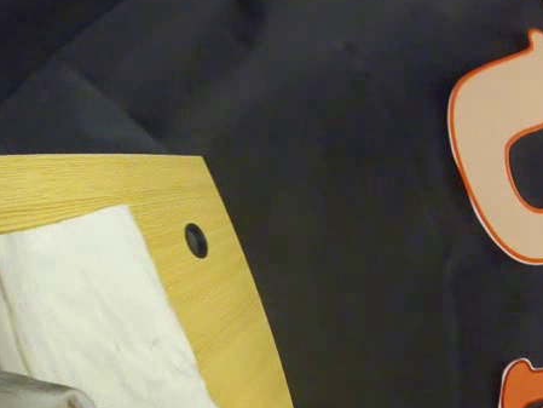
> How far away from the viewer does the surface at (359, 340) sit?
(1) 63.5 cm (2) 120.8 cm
1
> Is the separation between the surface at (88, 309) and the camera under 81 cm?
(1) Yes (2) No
1
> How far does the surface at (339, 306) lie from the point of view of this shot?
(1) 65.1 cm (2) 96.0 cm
1
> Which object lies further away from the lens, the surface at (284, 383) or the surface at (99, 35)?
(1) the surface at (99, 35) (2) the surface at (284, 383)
2
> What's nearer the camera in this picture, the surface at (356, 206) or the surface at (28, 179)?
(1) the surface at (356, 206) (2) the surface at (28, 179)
2
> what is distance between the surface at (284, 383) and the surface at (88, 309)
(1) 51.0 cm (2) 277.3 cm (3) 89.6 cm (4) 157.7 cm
1
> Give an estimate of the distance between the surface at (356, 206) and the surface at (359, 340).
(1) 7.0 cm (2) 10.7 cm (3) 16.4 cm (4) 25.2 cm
4
